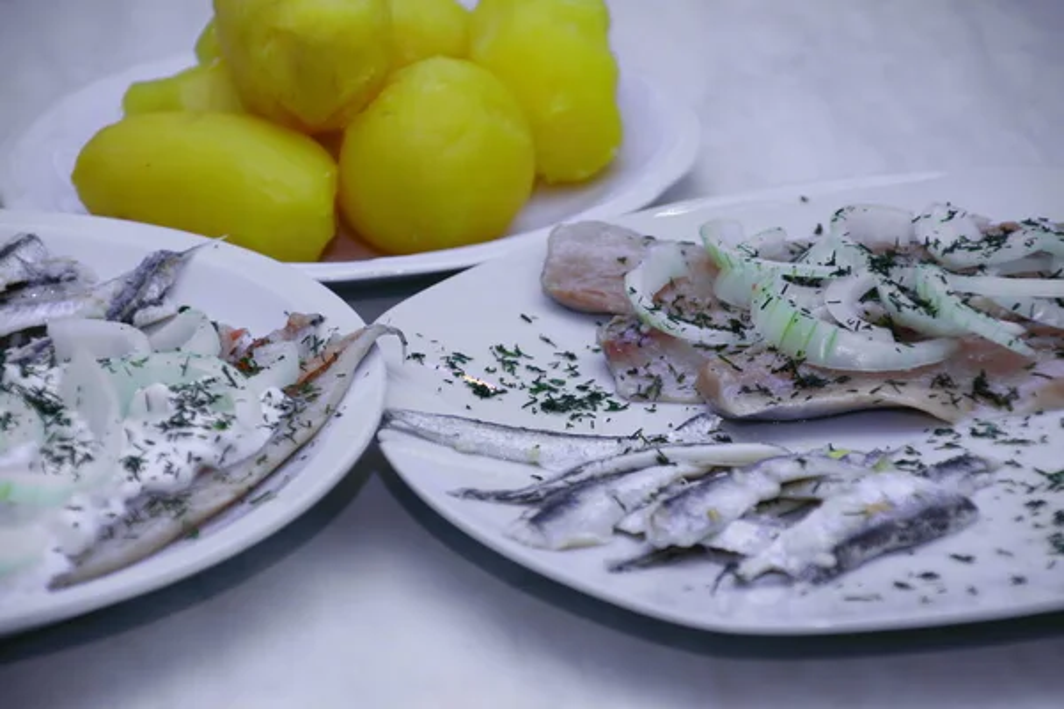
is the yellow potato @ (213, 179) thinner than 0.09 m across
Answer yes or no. Yes.
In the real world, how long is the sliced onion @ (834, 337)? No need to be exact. Along its longest axis, the sliced onion @ (834, 337) measures 0.06 m.
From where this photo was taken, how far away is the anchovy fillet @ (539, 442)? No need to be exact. In camera coordinates, the anchovy fillet @ (539, 442) has a depth of 0.55 m.
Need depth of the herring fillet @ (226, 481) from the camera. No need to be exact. The herring fillet @ (226, 481) appears at a camera distance of 0.52 m.
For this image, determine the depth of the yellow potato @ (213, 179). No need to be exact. From the viewpoint of this photo, the yellow potato @ (213, 179) is 0.67 m away.
